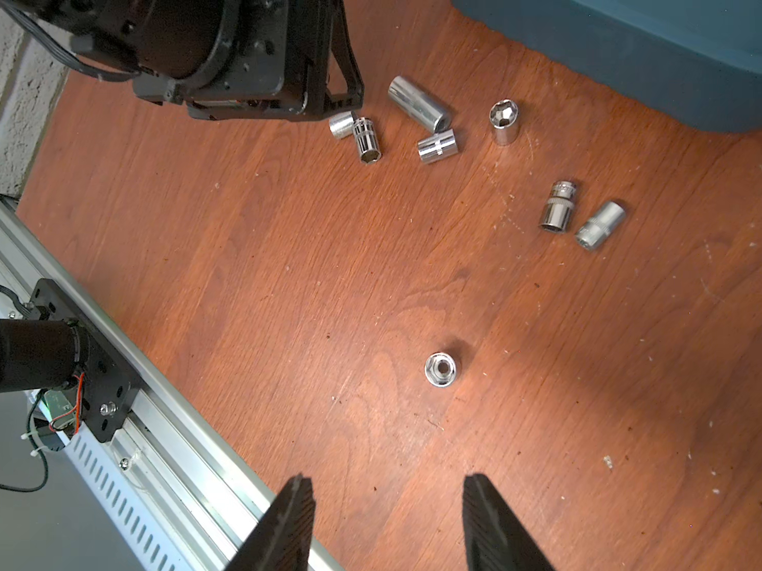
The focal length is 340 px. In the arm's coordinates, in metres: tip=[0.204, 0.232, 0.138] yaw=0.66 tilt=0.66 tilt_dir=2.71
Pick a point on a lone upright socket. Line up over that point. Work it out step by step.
Lone upright socket: pixel (440, 368)
Where the gripper would land: (465, 413)
Error right in the image ≈ -0.013 m
Error up in the image ≈ 0.026 m
Image right, in the arm's axes = (cos(yaw), sin(yaw)) = (cos(0.66), sin(0.66)) = (0.790, 0.613)
Image up, in the arm's axes = (-sin(yaw), cos(yaw)) = (-0.613, 0.790)
Move = error right × image right + error up × image up = -0.013 × (0.790, 0.613) + 0.026 × (-0.613, 0.790) = (-0.026, 0.013) m
New position = tip + move = (0.204, 0.232) + (-0.026, 0.013) = (0.178, 0.245) m
Length of the move = √((-0.026)² + 0.013²) = 0.029 m
Lined up to begin with (within 0.02 m)? 0.029 ≥ 0.02, so no
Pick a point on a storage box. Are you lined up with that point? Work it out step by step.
Storage box: pixel (658, 64)
Where the gripper would land: (465, 413)
Error right in the image ≈ 0.097 m
Error up in the image ≈ 0.158 m
Image right, in the arm's axes = (cos(yaw), sin(yaw)) = (cos(0.66), sin(0.66)) = (0.790, 0.613)
Image up, in the arm's axes = (-sin(yaw), cos(yaw)) = (-0.613, 0.790)
Move = error right × image right + error up × image up = 0.097 × (0.790, 0.613) + 0.158 × (-0.613, 0.790) = (-0.020, 0.184) m
New position = tip + move = (0.204, 0.232) + (-0.020, 0.184) = (0.184, 0.416) m
Length of the move = √((-0.020)² + 0.184²) = 0.185 m
Lined up (within 0.02 m)? 0.185 ≥ 0.02, so no
